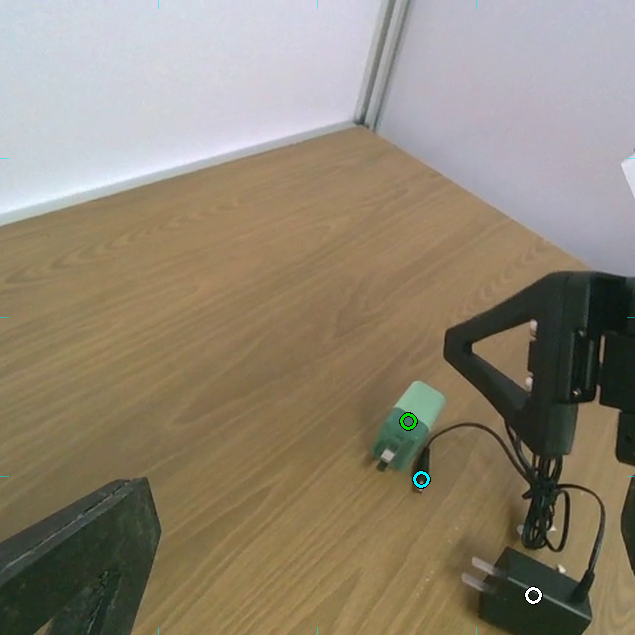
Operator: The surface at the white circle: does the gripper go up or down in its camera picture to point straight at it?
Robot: Down, toward the surface at the white circle.
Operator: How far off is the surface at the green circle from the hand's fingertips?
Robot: I estimate 22.5 cm.
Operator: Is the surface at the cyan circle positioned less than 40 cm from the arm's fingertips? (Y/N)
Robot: Y.
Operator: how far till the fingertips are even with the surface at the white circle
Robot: 10.9 cm forward.
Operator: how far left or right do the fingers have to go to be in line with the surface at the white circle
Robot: Best guess: 7.6 cm to the right.
